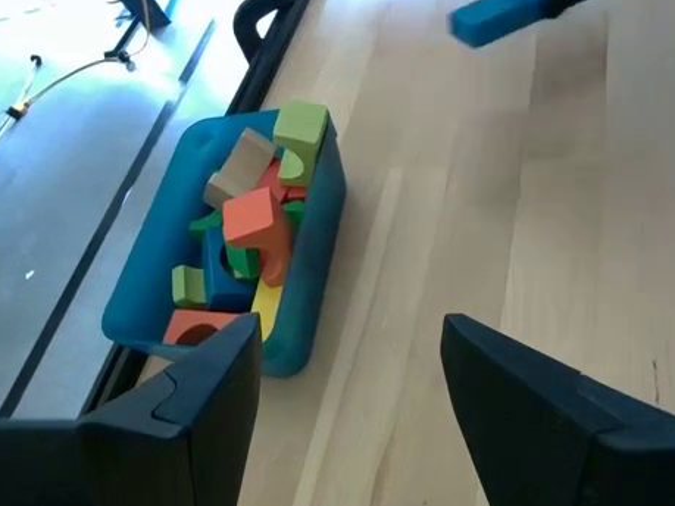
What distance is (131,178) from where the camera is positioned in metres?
1.97

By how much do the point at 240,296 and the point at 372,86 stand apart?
0.23m

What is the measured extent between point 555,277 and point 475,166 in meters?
0.10

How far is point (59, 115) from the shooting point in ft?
8.05

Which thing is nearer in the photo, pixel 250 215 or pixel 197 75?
pixel 250 215

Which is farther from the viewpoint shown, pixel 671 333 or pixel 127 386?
pixel 127 386

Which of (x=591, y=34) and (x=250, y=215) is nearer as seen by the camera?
(x=250, y=215)

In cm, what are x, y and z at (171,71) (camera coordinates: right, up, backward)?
(-83.6, 91.2, -232.3)

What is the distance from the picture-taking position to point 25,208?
83.36 inches

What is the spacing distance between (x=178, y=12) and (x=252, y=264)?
2.82 m

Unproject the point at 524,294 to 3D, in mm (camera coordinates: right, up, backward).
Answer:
(110, -25, -292)

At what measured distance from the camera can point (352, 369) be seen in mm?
300

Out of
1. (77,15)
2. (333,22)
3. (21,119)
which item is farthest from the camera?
(77,15)

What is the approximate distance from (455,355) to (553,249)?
0.23 metres

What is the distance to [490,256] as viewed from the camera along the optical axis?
0.31 metres

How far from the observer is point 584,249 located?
0.30 metres

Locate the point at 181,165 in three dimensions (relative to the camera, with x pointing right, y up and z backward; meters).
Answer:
(-0.122, 0.068, -0.362)

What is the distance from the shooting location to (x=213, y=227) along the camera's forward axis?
0.35 metres

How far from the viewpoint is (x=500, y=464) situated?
0.08 meters

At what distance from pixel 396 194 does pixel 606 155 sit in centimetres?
13.7

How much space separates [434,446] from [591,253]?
146 mm

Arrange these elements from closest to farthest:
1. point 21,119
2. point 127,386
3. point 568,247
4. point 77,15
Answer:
point 568,247 < point 127,386 < point 21,119 < point 77,15

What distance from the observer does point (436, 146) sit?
37.2 cm
